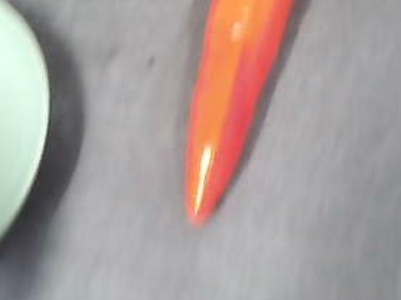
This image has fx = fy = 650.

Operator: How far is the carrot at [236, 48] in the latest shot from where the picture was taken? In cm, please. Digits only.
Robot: 31.8
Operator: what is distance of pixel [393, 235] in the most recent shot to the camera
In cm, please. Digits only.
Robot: 30.0
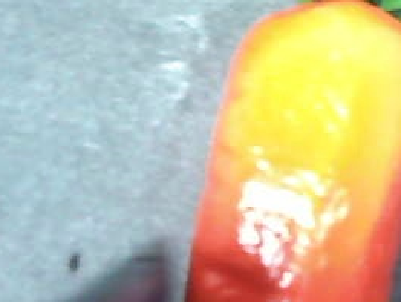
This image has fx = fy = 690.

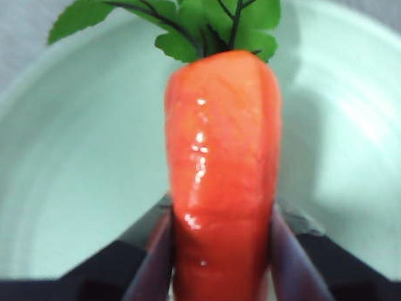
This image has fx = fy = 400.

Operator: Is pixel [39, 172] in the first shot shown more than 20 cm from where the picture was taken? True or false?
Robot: true
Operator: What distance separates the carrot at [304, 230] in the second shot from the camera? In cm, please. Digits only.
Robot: 11.0
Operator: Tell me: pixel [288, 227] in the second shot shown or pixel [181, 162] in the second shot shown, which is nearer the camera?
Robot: pixel [288, 227] in the second shot shown
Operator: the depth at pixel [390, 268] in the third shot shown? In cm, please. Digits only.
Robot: 13.5
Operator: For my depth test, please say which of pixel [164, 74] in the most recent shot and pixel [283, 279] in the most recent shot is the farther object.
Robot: pixel [164, 74] in the most recent shot
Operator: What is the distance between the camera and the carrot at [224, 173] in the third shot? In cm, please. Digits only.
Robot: 11.5
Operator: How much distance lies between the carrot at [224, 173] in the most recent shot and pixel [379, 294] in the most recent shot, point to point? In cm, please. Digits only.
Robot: 6.0
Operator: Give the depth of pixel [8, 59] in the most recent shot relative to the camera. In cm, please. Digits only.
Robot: 21.2
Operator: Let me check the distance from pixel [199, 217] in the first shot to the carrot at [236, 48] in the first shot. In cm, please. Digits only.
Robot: 8.2
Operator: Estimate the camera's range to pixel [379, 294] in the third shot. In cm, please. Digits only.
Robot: 6.1
